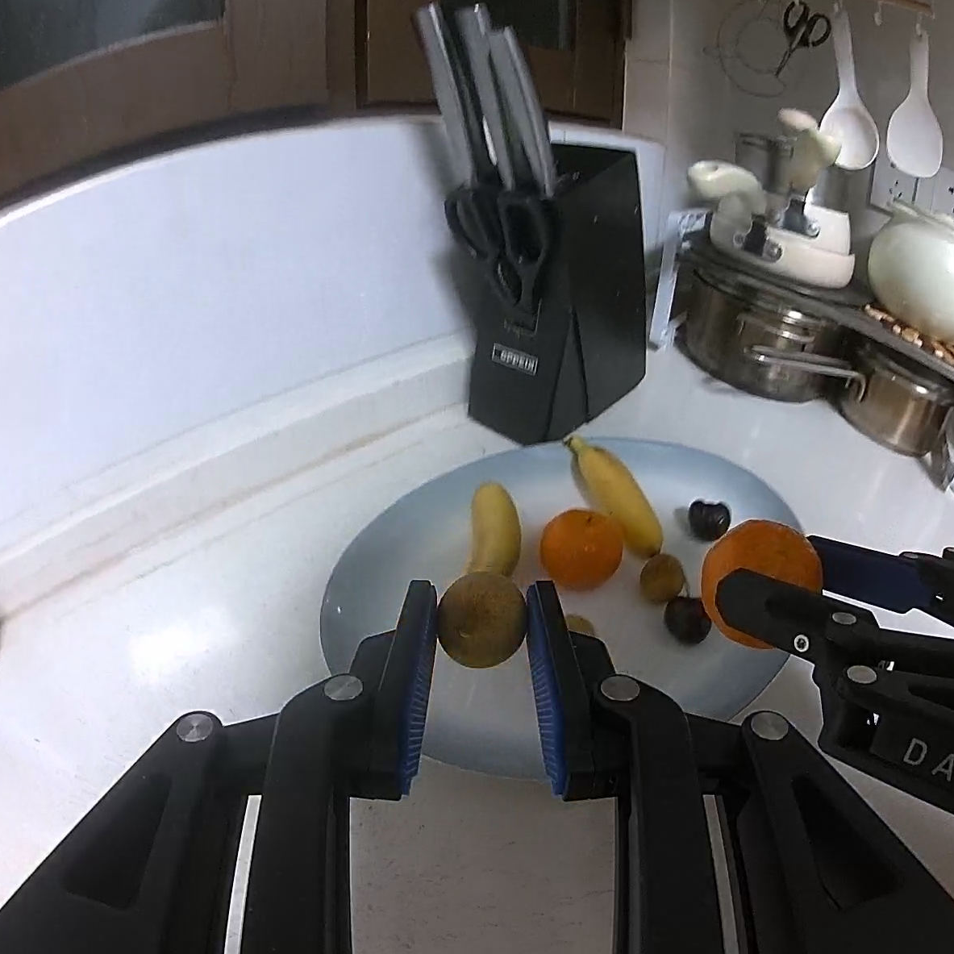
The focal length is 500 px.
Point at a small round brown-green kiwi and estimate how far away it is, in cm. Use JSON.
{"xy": [484, 607], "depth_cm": 11.1}
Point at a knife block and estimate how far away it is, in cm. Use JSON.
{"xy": [542, 378], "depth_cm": 36.1}
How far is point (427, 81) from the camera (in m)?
0.33
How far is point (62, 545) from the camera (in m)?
0.25
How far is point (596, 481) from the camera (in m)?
0.32
